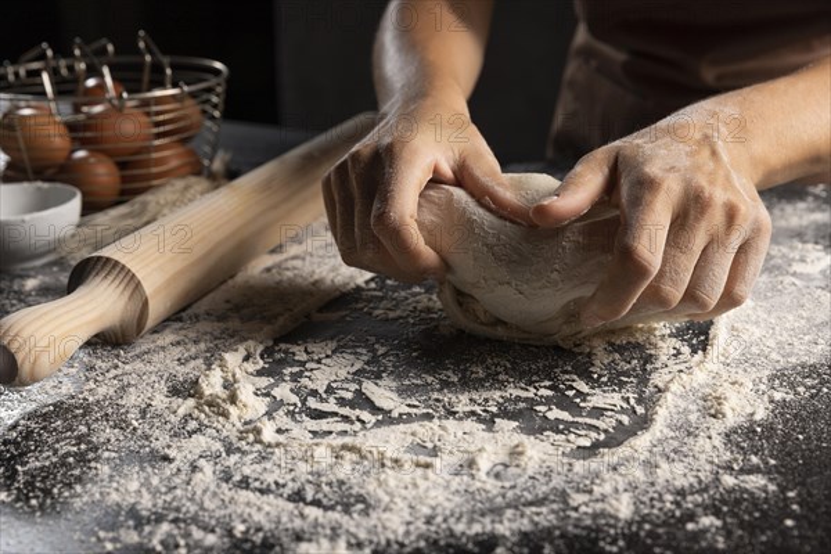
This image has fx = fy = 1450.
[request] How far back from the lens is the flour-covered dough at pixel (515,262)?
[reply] Approx. 84.2cm.
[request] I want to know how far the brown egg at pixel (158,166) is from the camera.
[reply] Approx. 111.7cm.
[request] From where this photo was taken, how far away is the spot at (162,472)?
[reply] Approx. 74.5cm.
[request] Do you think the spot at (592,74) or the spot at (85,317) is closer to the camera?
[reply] The spot at (85,317).
